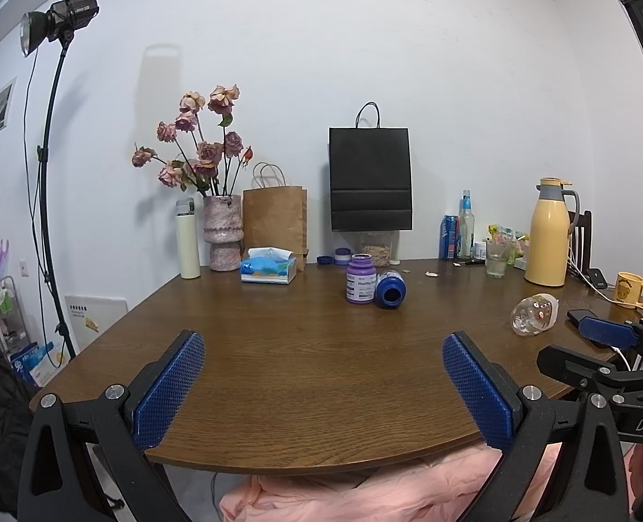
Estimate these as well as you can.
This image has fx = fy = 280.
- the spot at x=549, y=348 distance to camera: 11.7 cm
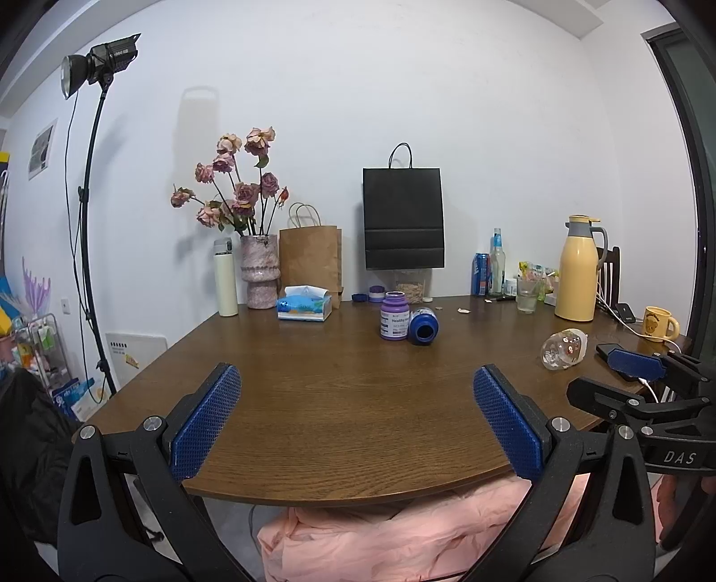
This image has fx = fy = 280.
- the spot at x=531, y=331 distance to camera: 58.8 cm
